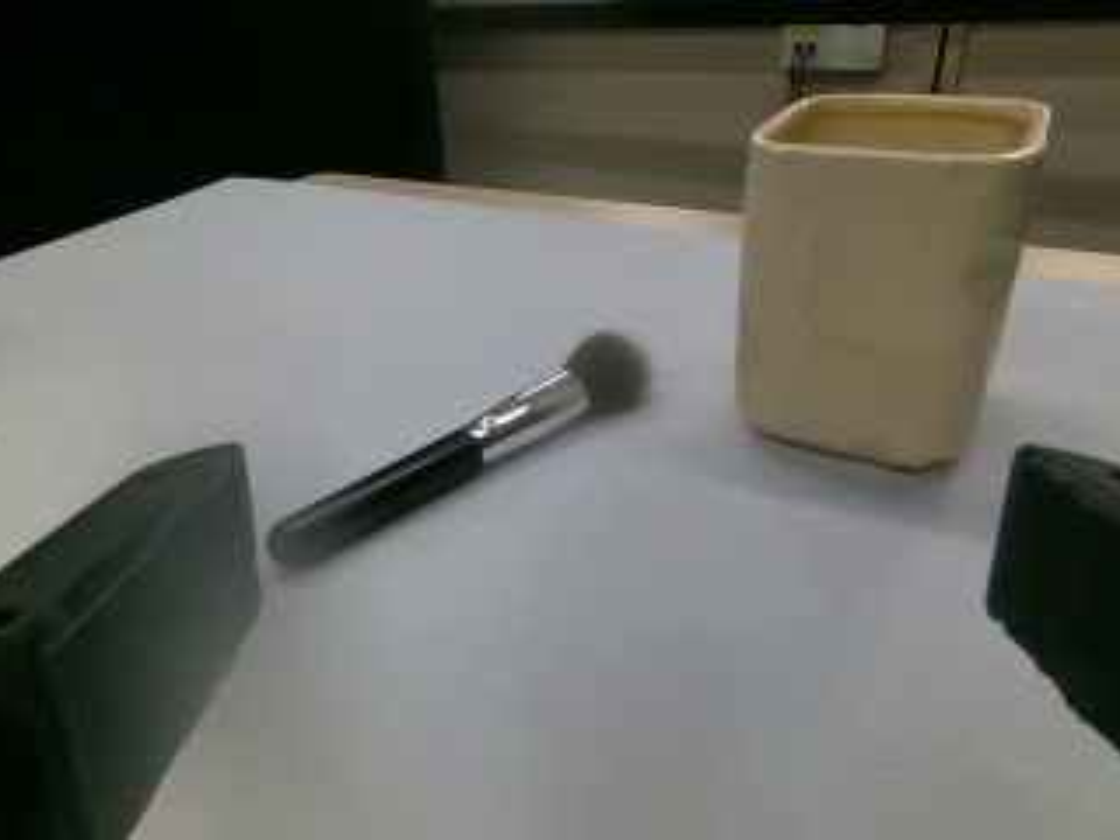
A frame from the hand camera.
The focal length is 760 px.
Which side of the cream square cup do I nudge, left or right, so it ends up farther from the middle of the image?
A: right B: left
B

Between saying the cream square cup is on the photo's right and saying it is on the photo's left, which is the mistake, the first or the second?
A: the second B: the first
A

